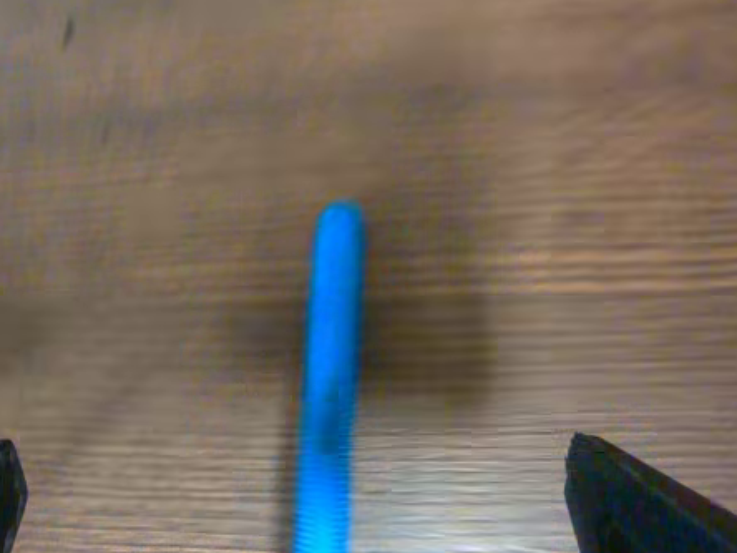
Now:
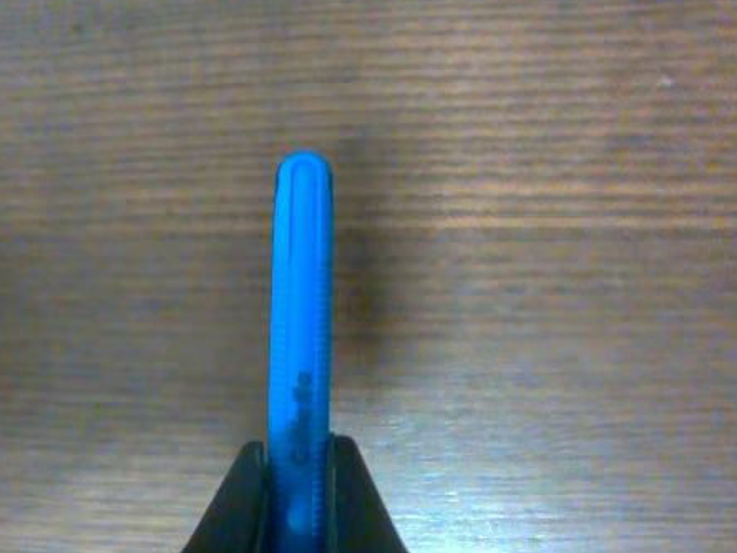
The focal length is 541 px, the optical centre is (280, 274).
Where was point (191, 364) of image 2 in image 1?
[203, 420]
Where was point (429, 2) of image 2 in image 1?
[404, 99]
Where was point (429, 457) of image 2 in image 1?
[419, 504]
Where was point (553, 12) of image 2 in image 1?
[513, 103]
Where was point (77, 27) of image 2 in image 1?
[103, 129]
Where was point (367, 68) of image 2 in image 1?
[352, 157]
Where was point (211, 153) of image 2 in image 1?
[218, 233]
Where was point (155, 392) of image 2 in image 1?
[171, 446]
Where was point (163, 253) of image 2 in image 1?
[178, 321]
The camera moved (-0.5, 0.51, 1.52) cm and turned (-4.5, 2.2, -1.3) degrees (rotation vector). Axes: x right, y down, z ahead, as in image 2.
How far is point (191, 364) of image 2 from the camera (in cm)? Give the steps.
In image 1: (203, 420)
Lens distortion: small
With the camera's turn undone = (203, 420) rotated by (4.5, -2.2, 1.3) degrees = (180, 374)
Shift in x = 180 - 191 = -11 px
Pixels from centre = 180 - 280 = -100 px
Depth = (focal length × move right - pixels from centre × move ahead) / shift = (541 × (-0.5) - (-100) × 1.52) / (-11) = (-270.5 - (-152)) / (-11) = -118.5 / (-11) = 10.8 cm
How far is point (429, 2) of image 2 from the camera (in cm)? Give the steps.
In image 1: (404, 99)
Lens distortion: small
With the camera's turn undone = (404, 99) rotated by (4.5, -2.2, 1.3) degrees = (390, 55)
Shift in y = 55 - 2 = 53 px
Pixels from centre = 55 - 274 = -219 px
Depth = (focal length × move down - pixels from centre × move ahead) / shift = (541 × 0.51 - (-219) × 1.52) / 53 = (275.91 - (-332.88)) / 53 = 608.79 / 53 = 11.5 cm
